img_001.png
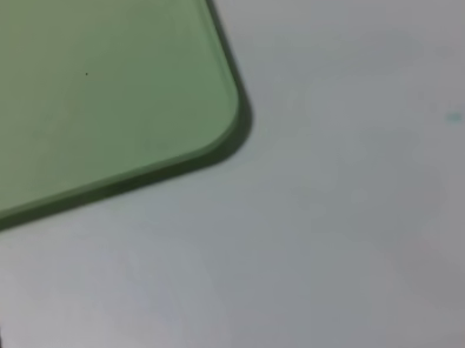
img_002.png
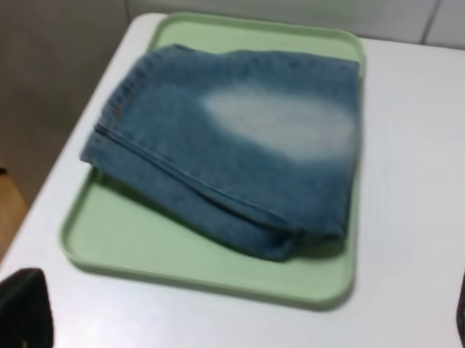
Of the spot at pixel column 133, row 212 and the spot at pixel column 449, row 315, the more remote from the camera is the spot at pixel column 133, row 212.
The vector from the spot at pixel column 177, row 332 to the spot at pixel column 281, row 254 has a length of four inches.
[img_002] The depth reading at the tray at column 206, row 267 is seventeen inches.
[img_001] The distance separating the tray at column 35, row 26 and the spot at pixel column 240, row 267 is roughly seven inches.
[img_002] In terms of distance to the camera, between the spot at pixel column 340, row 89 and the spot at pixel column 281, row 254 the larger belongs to the spot at pixel column 340, row 89.
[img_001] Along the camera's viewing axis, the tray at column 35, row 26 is fifteen inches out.
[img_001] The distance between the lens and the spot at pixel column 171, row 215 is thirteen inches.
